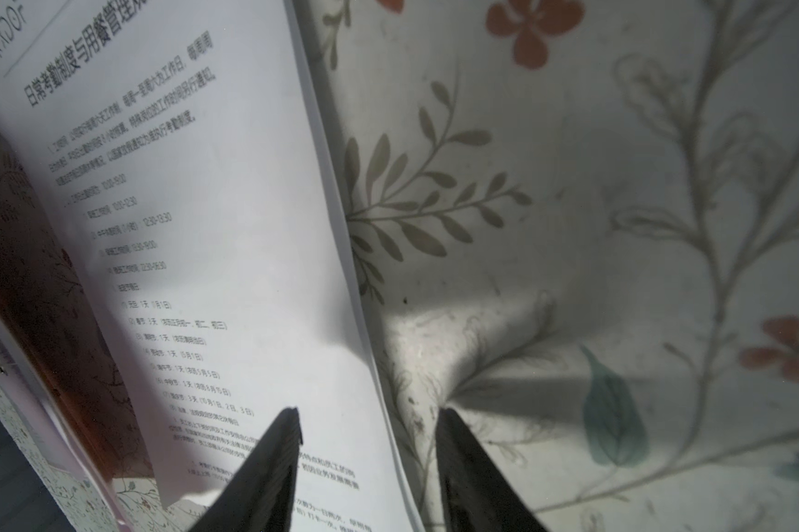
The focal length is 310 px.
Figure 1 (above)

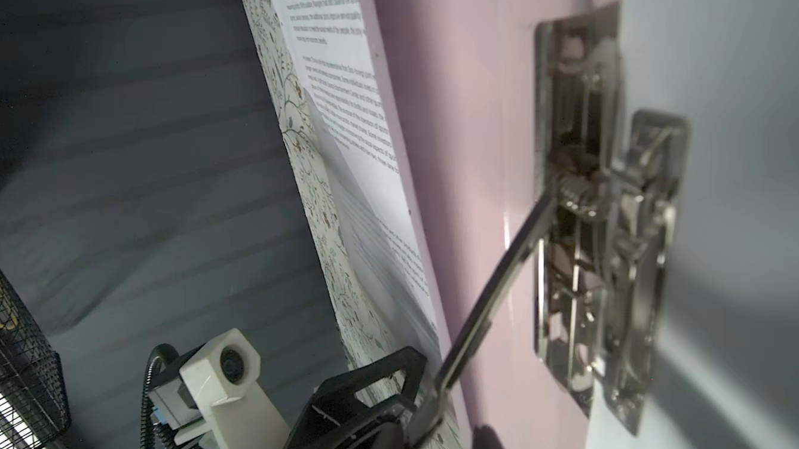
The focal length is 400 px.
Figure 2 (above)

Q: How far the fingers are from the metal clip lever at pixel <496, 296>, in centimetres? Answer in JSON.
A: {"value_cm": 3.7}
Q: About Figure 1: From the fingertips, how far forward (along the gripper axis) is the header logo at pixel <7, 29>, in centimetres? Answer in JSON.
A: {"value_cm": 10.6}
